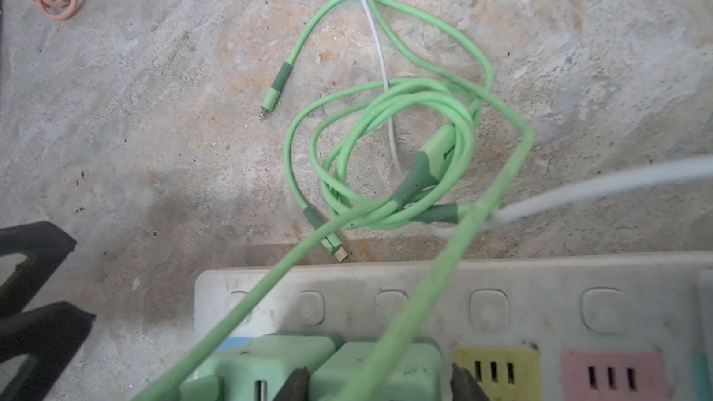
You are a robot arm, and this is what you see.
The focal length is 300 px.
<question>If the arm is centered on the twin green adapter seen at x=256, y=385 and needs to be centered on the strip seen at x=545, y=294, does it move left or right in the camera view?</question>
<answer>right</answer>
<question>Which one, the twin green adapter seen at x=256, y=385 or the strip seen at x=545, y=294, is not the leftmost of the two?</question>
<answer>the strip</answer>
